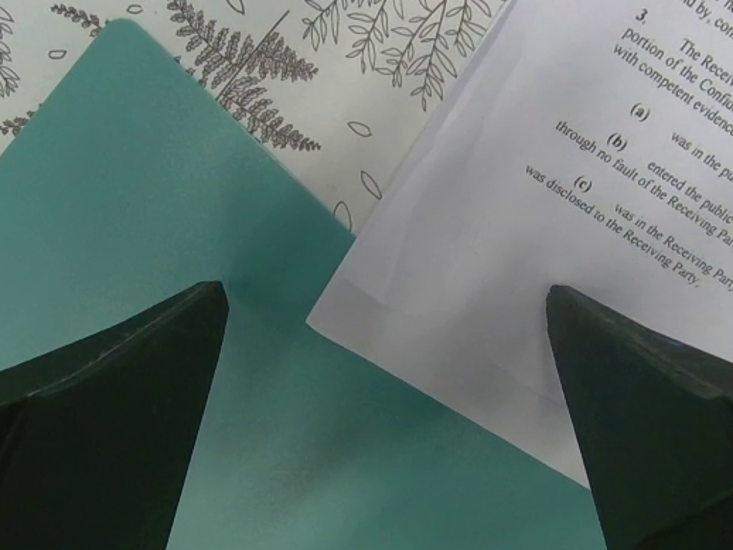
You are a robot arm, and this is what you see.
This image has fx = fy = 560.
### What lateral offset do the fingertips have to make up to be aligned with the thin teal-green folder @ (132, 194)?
Left by 71mm.

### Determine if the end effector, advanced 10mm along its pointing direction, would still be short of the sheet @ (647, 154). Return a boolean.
True

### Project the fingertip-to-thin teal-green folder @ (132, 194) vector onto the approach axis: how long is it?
26mm.

